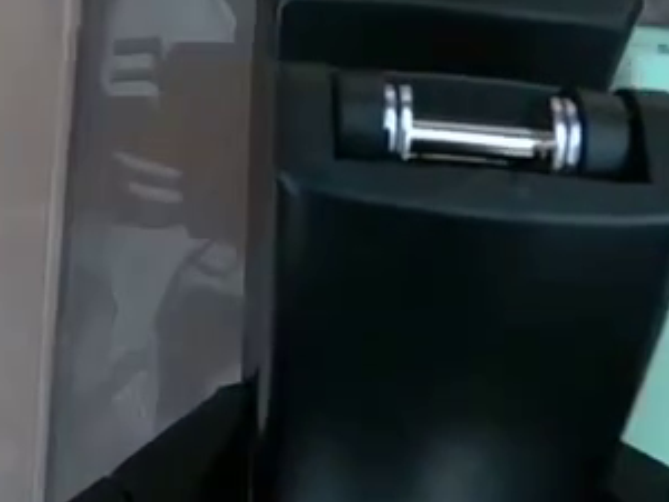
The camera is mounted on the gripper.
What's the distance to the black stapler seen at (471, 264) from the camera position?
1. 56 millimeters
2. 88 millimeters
1
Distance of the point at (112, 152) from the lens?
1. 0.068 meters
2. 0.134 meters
2
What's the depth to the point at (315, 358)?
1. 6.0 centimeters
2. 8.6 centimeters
1
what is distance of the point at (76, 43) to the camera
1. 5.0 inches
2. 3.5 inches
1
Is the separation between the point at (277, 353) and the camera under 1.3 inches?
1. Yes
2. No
2
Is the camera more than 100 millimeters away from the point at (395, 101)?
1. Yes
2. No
2
